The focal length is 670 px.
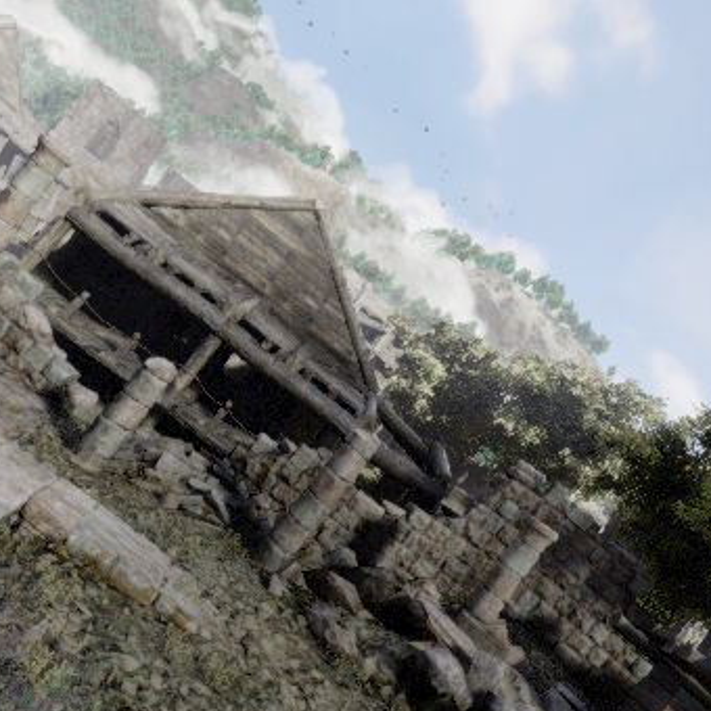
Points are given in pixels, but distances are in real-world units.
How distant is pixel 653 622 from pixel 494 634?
4888 millimetres

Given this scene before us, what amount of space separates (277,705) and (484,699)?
3467 mm

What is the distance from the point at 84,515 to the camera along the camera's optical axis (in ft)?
27.1

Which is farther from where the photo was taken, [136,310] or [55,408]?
[136,310]

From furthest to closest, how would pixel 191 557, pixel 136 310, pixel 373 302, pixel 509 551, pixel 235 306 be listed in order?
pixel 373 302 > pixel 136 310 > pixel 235 306 > pixel 509 551 > pixel 191 557

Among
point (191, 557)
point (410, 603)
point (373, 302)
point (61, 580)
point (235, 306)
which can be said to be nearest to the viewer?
point (61, 580)

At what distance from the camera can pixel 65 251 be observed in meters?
17.1

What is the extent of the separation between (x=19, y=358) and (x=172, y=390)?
349cm

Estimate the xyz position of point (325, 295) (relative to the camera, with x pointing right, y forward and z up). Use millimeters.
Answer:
(-895, 18324, 1588)

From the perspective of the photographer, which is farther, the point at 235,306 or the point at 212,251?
the point at 212,251

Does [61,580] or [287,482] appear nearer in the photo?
[61,580]

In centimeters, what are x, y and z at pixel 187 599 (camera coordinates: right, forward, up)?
(-216, 825, -311)

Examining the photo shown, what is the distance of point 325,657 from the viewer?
29.8ft

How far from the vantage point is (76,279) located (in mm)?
17404

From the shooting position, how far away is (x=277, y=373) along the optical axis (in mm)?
15811

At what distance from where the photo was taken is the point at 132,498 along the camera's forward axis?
34.2ft

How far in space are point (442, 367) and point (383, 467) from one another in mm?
12582

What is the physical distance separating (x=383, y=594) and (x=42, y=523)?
5821 millimetres

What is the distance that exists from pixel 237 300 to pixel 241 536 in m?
6.83

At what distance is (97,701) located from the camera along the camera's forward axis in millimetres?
5734

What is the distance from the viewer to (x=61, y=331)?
1496 cm

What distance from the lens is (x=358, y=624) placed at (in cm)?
1028

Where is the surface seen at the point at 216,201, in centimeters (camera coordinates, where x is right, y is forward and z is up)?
(-383, 1804, 413)
